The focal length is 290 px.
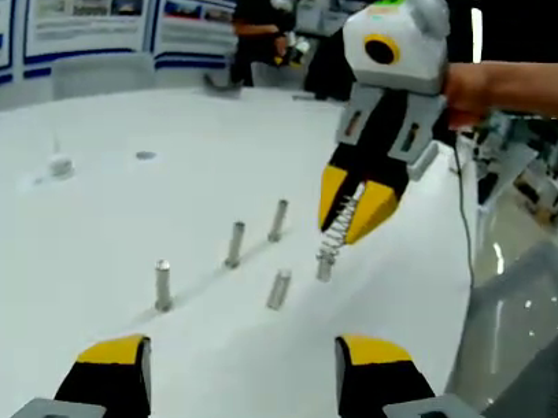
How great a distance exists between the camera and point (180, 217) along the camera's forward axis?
375mm

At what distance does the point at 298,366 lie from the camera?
0.769 feet

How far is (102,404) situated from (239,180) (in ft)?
1.522

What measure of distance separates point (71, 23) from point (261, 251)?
6.751ft

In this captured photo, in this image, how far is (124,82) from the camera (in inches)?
36.03

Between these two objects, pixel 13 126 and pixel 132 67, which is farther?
pixel 132 67

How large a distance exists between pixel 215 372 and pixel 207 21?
2.661 metres

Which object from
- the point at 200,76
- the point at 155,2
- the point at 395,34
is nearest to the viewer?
the point at 395,34

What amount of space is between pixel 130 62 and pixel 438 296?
1.161 meters

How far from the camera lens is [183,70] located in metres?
2.224

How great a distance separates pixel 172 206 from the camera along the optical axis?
15.41 inches

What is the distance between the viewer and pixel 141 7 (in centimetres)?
160.0

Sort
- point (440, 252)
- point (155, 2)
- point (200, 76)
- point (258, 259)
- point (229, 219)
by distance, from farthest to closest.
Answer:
1. point (200, 76)
2. point (155, 2)
3. point (440, 252)
4. point (229, 219)
5. point (258, 259)

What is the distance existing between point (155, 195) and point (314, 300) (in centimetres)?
27.0

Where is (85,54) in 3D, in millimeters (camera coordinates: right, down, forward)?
(-1306, -1093, 1482)

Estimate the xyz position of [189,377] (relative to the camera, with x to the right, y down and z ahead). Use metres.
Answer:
(-0.067, 0.138, 0.199)

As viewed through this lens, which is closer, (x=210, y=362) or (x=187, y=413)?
(x=187, y=413)

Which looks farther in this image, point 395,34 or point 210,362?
point 210,362

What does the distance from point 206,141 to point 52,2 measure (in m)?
1.763

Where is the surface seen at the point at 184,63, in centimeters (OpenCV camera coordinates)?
(-78.4, -126.3, 219.6)

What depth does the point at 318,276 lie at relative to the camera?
0.344 m

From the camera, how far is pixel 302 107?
1.235 m

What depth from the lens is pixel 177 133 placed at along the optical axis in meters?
0.638
